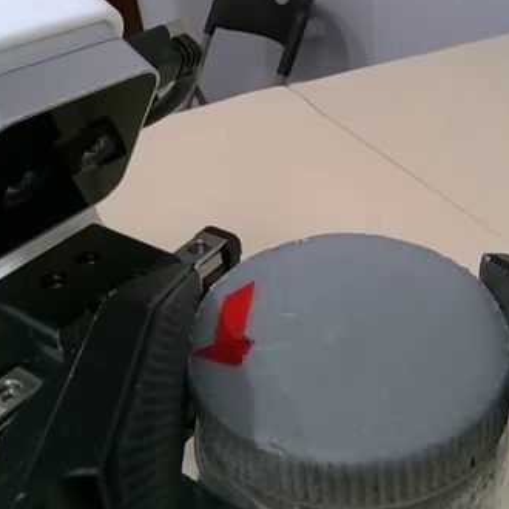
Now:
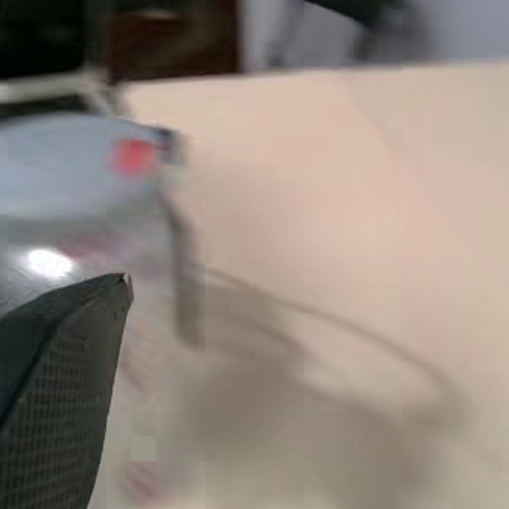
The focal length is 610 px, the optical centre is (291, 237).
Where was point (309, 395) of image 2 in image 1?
hidden
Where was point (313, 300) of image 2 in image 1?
hidden
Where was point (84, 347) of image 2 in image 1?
on the gripper
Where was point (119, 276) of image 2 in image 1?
on the gripper
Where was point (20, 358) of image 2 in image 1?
on the gripper
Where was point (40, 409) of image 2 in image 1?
on the gripper
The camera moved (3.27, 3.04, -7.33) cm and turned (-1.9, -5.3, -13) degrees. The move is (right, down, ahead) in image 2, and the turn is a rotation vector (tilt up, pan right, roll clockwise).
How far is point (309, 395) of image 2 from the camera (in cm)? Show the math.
In image 1: hidden, so can't triangulate
Depth ≈ 31.8 cm
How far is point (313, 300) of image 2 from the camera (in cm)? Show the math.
In image 1: hidden, so can't triangulate
Depth ≈ 37.7 cm
